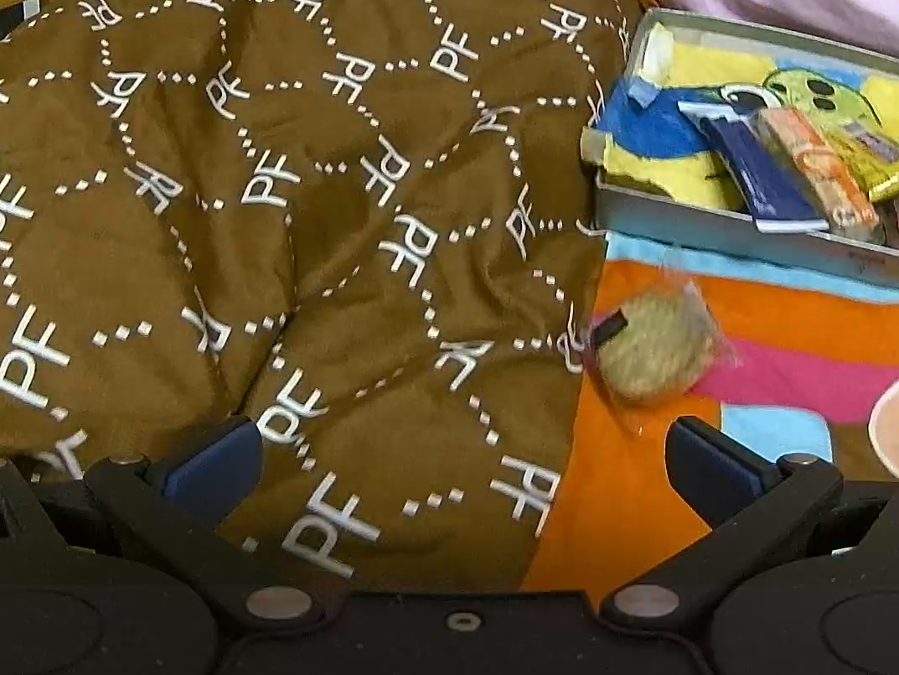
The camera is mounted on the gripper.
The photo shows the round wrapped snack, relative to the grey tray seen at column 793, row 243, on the left.
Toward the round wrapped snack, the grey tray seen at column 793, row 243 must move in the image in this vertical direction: down.
